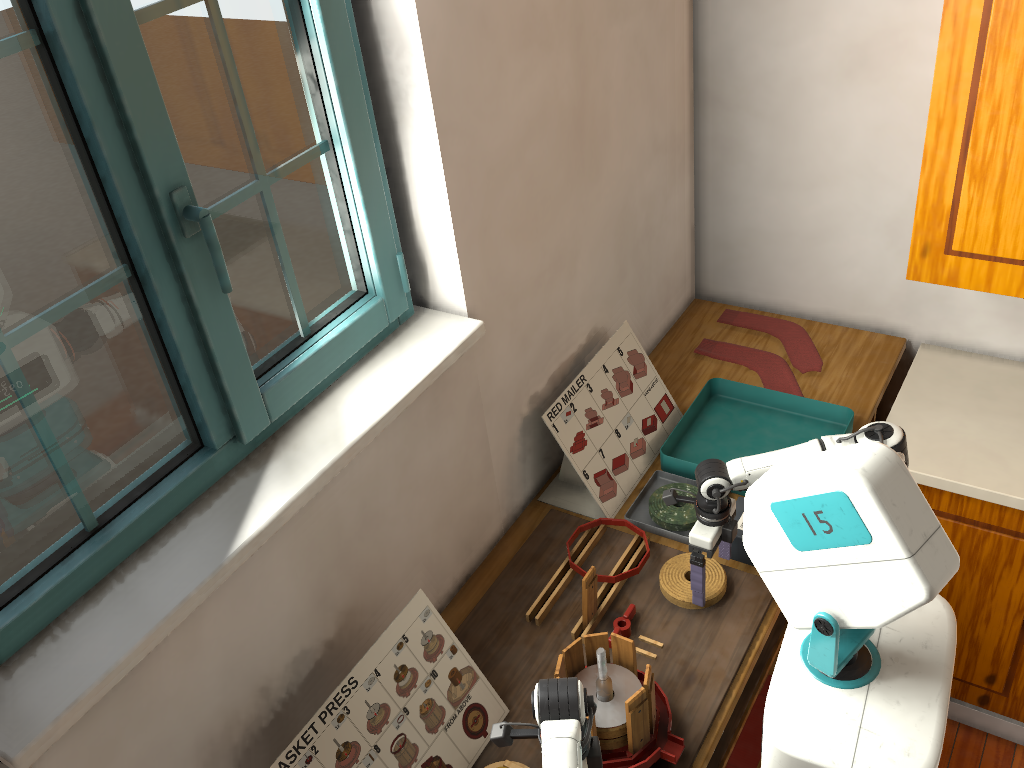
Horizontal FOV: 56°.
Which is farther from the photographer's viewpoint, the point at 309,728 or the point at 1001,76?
the point at 1001,76

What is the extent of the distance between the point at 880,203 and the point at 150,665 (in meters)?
2.034

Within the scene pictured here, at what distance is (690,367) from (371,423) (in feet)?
4.117

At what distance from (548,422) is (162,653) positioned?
983 mm

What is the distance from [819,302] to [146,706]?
206.8 cm

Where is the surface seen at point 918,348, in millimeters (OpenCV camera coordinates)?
(1120, -98, 2653)

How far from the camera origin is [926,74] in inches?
88.74

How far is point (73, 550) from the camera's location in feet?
4.501

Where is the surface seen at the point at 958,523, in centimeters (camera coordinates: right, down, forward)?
(104.8, 32.8, 226.1)

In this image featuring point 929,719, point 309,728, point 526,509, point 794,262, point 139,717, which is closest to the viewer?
point 929,719

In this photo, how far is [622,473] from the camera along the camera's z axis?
2246 millimetres

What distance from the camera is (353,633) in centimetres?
178.1

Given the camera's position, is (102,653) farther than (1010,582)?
No

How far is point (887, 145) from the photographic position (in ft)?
7.848

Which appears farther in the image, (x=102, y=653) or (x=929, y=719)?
(x=102, y=653)

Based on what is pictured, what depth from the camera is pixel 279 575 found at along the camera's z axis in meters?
1.563

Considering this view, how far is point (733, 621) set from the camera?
190.5cm

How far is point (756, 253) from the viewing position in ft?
9.039

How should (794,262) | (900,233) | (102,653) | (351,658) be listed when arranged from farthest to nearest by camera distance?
1. (794,262)
2. (900,233)
3. (351,658)
4. (102,653)

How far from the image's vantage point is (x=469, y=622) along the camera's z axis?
6.500 feet

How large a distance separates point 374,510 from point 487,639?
39.6 centimetres

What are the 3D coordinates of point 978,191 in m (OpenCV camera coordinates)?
(0.949, -0.391, 1.958)

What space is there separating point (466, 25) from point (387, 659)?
1.095m
